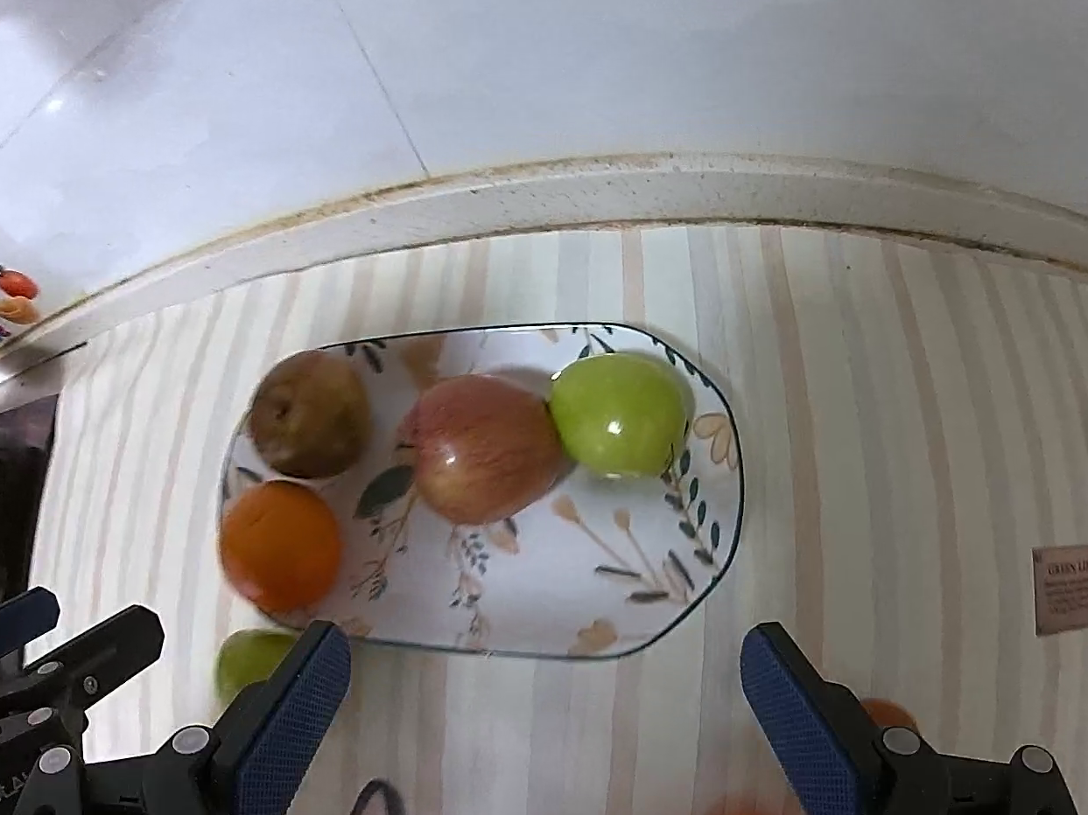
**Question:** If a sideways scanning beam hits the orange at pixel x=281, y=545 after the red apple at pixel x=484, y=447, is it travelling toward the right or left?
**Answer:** left

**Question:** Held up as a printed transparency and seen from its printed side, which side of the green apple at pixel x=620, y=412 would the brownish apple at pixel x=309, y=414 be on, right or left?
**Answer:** left

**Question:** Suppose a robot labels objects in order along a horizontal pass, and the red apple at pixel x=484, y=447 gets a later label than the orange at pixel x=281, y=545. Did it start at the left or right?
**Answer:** left

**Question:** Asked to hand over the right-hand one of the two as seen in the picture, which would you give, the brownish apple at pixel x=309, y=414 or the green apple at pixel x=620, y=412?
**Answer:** the green apple

